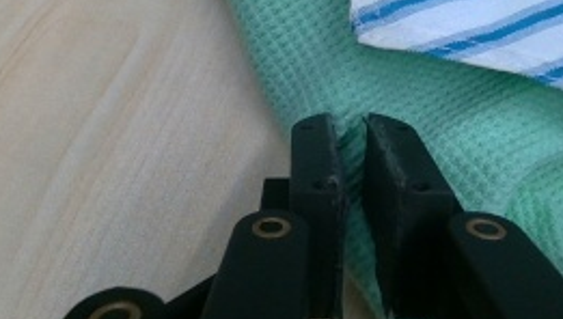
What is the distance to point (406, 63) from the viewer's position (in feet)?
0.32

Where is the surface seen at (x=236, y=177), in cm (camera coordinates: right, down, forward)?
(-1.1, 0.5, 12.2)

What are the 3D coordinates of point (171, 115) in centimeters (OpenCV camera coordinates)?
(-2.9, -1.2, 12.7)

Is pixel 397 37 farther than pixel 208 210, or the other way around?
pixel 208 210

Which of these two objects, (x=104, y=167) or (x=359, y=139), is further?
(x=104, y=167)

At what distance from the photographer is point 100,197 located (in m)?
0.12

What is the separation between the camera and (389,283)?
0.08 meters

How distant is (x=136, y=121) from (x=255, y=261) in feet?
0.25

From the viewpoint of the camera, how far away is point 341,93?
9.8cm

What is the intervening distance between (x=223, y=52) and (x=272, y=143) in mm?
30

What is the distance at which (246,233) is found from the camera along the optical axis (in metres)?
0.07

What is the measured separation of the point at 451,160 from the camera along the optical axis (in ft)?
0.31

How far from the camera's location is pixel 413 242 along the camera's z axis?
0.242ft

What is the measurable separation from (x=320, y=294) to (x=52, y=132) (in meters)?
0.09

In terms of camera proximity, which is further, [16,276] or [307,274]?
[16,276]

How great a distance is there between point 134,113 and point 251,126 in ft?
0.10

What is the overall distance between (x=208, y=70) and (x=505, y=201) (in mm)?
82

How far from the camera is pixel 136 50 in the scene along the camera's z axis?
0.434ft

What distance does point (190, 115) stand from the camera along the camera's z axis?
0.13 m

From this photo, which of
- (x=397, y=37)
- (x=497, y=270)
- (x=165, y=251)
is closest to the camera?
(x=497, y=270)

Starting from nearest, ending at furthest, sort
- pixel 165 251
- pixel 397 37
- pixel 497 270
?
pixel 497 270 → pixel 397 37 → pixel 165 251

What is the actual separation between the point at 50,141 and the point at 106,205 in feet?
0.08

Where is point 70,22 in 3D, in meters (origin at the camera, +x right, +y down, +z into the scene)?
(-0.061, -0.040, 0.135)
